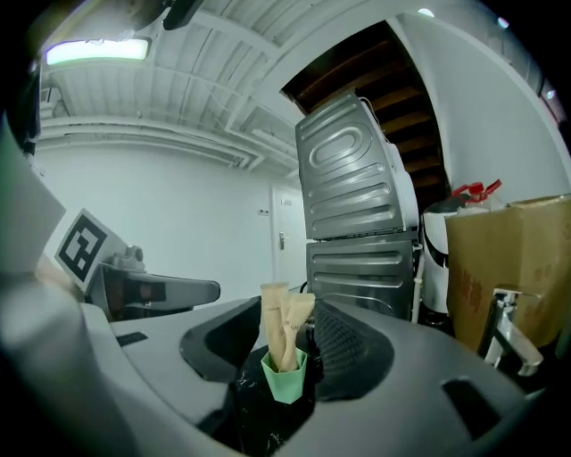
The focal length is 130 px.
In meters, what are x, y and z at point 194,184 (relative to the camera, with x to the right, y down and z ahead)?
(-1.257, -0.631, 1.563)

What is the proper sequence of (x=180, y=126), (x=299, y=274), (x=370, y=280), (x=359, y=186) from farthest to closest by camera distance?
(x=299, y=274)
(x=180, y=126)
(x=359, y=186)
(x=370, y=280)

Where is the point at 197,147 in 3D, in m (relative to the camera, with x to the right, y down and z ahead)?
(-1.189, -1.109, 1.435)

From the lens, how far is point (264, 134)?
148.9cm

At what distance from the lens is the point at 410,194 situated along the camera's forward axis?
40.8cm

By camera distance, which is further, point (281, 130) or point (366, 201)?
point (281, 130)

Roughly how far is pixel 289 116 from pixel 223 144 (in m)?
0.893

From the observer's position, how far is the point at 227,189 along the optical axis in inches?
74.34

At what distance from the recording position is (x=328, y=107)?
0.614 m

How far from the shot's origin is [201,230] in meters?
1.594

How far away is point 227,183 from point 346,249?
1.938 m

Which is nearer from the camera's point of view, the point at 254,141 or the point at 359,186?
the point at 359,186

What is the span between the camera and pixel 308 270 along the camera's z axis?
720mm

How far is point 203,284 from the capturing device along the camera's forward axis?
0.133 metres

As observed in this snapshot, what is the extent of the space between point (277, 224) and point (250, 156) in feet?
4.045

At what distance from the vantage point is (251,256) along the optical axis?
6.671ft

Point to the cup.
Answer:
(284, 379)

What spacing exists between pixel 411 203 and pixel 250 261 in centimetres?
200.9

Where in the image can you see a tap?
[504,333]
